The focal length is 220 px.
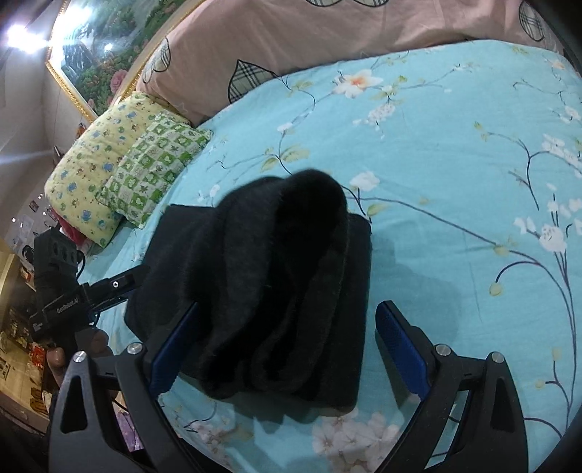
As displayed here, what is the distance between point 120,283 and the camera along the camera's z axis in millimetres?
161

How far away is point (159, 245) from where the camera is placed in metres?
0.213

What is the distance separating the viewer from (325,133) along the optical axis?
0.977 feet

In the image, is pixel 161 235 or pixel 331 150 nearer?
pixel 161 235

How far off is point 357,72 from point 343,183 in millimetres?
336

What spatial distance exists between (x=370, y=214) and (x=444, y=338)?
115 millimetres

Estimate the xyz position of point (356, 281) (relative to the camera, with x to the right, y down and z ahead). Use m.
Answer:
(0.040, 0.025, 0.128)

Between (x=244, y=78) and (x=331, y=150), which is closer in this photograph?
(x=331, y=150)

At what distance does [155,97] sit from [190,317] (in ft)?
2.774

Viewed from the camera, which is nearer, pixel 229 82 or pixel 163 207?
pixel 163 207

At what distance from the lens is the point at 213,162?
1.499 feet

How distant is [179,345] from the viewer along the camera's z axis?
8.1 cm

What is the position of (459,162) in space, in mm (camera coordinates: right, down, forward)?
(149, -67, 144)

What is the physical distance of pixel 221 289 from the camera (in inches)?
3.91

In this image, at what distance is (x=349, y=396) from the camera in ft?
0.318

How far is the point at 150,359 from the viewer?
0.198 feet

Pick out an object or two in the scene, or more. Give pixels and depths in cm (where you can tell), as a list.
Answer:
- sheet (454,181): 13.8 cm
- green checked pillow (152,171): 51.1 cm
- pants (261,283): 8.4 cm
- yellow pillow (94,171)

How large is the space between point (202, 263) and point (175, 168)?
1.844ft
